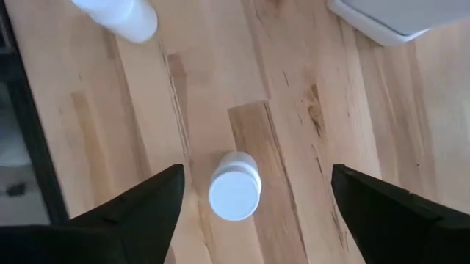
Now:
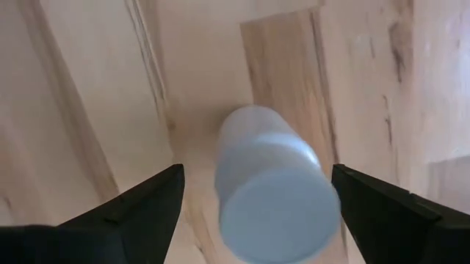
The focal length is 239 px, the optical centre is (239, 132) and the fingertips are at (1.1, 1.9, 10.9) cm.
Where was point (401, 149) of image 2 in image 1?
[329, 176]
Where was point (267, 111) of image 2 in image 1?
[243, 154]
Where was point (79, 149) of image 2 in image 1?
[142, 176]
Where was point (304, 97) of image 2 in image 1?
[265, 147]
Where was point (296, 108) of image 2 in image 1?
[260, 153]
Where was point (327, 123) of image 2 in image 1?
[280, 161]
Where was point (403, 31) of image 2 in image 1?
[316, 109]
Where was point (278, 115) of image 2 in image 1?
[250, 156]
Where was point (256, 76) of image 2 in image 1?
[237, 136]
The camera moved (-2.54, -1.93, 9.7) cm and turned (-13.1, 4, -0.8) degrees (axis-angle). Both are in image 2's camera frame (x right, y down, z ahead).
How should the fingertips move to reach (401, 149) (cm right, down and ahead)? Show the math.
In image 1: (329, 176)
Lens distortion: small
Without the rotation = (329, 176) rotated by (13.1, -4, 0.8) degrees = (309, 122)
Parallax in x = 309 − 401 = -92 px
Pixels from centre = 309 − 239 = 70 px
Depth = (focal length × move right − pixels from centre × move ahead) ÷ parallax = (239 × (-2.54) − 70 × 9.7) ÷ (-92) = (-607.06 − 679) ÷ (-92) = -1286.06 ÷ (-92) = 14.0 cm
Right of the camera = (x − centre x) × depth ÷ focal length = (401 − 239) × 14.0 ÷ 239 = 9.5 cm
Down from the camera = (y − centre y) × depth ÷ focal length = (149 − 132) × 14.0 ÷ 239 = 1.0 cm
Offset = (right, down, depth) − fingertips = (9.5, 1.0, 14.0) − (1.1, 1.9, 10.9) = (8.4, -0.9, 3.1) cm
Is that point where the fingertips would close? no
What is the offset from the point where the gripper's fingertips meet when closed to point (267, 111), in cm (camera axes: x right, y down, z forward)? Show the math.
In image 1: (243, 154)
Lens distortion: small
Without the rotation = (243, 154) rotated by (13.1, -4, 0.8) degrees = (226, 99)
Parallax in x = 226 − 267 = -41 px
Pixels from centre = 226 − 239 = -13 px
Depth = (focal length × move right − pixels from centre × move ahead) ÷ parallax = (239 × (-2.54) − (-13) × 9.7) ÷ (-41) = (-607.06 − (-126.1)) ÷ (-41) = -480.96 ÷ (-41) = 11.7 cm
Right of the camera = (x − centre x) × depth ÷ focal length = (267 − 239) × 11.7 ÷ 239 = 1.4 cm
Down from the camera = (y − centre y) × depth ÷ focal length = (111 − 132) × 11.7 ÷ 239 = -1.0 cm
Offset = (right, down, depth) − fingertips = (1.4, -1.0, 11.7) − (1.1, 1.9, 10.9) = (0.3, -2.9, 0.8) cm
Is that point where the fingertips would close? no
